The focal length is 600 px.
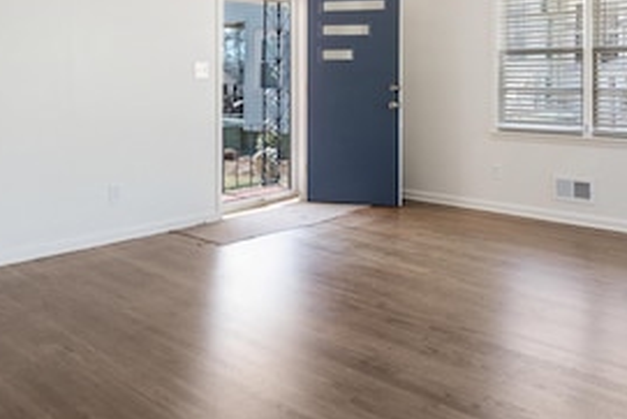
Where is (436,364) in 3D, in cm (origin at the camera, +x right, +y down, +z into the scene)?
(58, 68, 280)

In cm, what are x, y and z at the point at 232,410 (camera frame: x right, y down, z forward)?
(-27, 75, 262)

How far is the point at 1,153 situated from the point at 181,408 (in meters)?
2.81

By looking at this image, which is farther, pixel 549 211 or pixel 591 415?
pixel 549 211

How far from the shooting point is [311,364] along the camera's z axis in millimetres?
2920

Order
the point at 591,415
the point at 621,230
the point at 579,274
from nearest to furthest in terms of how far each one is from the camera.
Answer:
the point at 591,415, the point at 579,274, the point at 621,230

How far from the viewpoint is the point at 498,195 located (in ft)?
18.4

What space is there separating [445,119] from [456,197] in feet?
2.65

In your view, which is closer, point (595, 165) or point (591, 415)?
point (591, 415)

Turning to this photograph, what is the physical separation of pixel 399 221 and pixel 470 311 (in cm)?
218

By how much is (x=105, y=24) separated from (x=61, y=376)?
2.87 m

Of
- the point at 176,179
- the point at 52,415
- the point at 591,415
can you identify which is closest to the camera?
the point at 591,415

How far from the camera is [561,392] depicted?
2462 mm

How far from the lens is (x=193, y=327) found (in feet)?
11.4

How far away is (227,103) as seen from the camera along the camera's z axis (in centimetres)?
809

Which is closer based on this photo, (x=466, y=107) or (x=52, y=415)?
(x=52, y=415)

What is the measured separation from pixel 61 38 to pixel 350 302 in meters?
2.93

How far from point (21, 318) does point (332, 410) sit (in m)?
2.04

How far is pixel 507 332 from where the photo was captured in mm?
3055

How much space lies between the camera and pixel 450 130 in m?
5.93

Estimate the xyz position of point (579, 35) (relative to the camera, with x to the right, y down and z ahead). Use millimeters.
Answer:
(2314, -1493, 4722)

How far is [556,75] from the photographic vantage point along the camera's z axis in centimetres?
497

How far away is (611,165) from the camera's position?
4.68 metres
